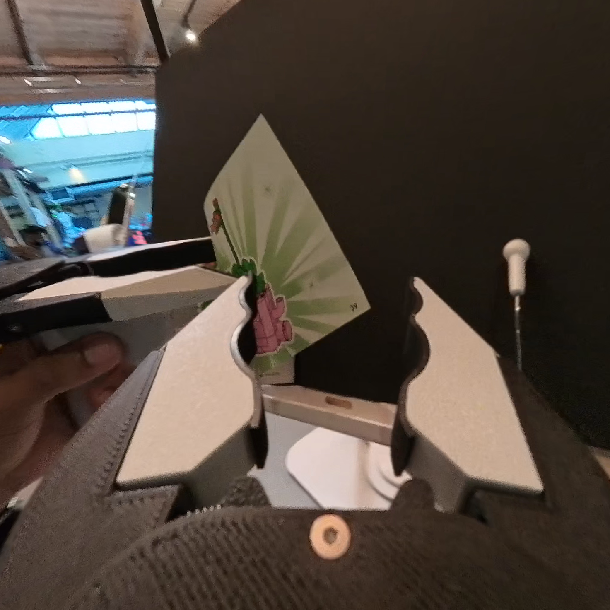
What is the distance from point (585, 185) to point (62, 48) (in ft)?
21.514

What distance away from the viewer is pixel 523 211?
13.8cm

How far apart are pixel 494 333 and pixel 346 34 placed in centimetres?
19.0

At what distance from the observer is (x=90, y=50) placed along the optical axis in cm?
492.0

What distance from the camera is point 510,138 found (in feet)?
0.462

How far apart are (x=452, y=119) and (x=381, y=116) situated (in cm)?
4.1

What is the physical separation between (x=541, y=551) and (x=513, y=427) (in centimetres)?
2.3

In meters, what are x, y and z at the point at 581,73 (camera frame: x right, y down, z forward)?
(0.111, -0.093, 0.125)

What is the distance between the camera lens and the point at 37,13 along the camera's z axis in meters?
3.994

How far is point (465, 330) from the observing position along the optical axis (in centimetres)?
9.5

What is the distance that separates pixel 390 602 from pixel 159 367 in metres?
0.070

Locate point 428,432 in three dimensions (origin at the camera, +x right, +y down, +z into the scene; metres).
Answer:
(0.026, 0.027, 0.067)

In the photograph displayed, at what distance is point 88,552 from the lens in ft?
0.178

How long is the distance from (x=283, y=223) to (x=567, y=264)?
14.0cm

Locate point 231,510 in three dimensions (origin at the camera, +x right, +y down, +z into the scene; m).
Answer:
(-0.011, 0.033, 0.054)

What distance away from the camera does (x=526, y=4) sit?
137 millimetres

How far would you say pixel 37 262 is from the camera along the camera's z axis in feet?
0.727

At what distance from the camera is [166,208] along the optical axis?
1.057 feet
